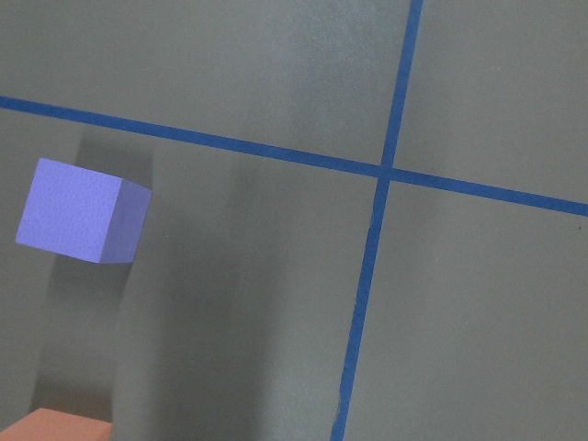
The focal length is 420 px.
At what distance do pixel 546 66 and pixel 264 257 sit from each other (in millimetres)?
282

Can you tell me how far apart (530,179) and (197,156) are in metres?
0.274

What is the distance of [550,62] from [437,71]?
0.095m

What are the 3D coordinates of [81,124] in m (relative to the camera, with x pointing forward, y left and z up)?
(0.352, 0.177, 0.079)

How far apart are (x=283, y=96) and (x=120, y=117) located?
13.6cm

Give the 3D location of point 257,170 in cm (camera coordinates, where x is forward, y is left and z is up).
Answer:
(34.8, 3.0, 4.0)

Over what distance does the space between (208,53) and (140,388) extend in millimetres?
279

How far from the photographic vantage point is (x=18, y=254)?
1.134 feet

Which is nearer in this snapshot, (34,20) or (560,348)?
(560,348)

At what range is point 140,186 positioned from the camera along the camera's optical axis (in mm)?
321

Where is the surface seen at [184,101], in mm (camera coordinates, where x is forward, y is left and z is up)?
(353, 91, 98)

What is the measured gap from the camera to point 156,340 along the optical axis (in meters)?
0.340

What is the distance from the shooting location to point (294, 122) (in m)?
0.351

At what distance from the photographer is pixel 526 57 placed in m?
0.352

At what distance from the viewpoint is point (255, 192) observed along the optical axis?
34.7 cm

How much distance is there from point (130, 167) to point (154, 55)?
97 mm

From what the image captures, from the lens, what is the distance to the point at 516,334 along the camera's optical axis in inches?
13.29

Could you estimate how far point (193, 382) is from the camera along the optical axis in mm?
338

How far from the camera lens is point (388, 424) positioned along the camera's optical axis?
334 millimetres
